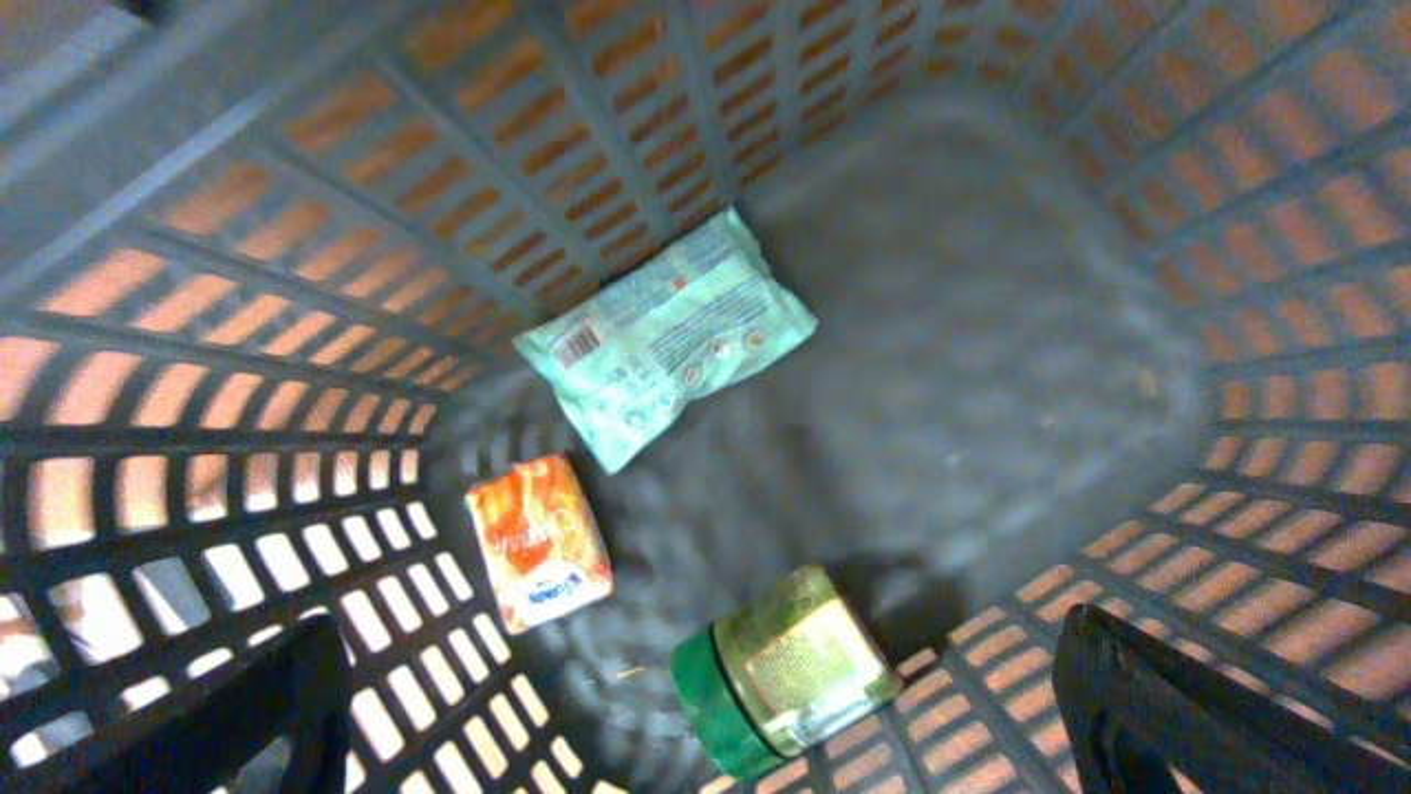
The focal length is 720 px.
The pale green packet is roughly 2.7 inches across.
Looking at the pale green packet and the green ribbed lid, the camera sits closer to the green ribbed lid.
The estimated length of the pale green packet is 4.7 inches.
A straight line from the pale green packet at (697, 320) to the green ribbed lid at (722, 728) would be 7.1 inches long.
